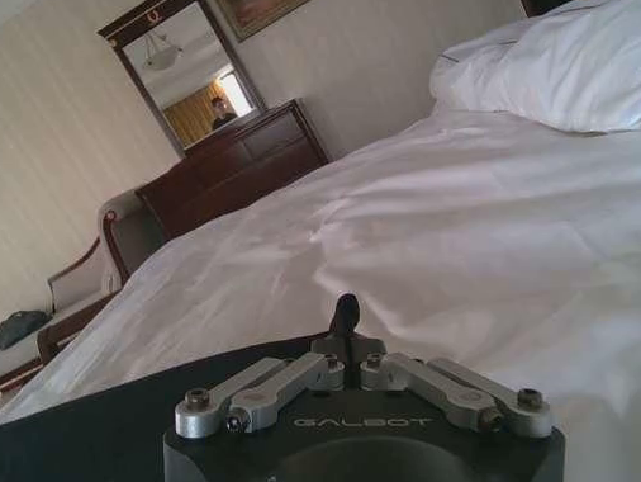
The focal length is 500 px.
* **closer: the point at 215,13 or the point at 403,151:** point at 403,151
* **the point at 12,46 observed depth (m):** 3.32
* **the point at 599,116 depth (from camera) (m):** 0.51
* **d(the point at 12,46, the point at 191,95) (m):** 1.27
* **lens-to-point at 191,95 distance (m):** 3.36
* **viewer distance to the point at 240,155 (m):** 3.02
* **the point at 109,287 depth (m):** 3.11
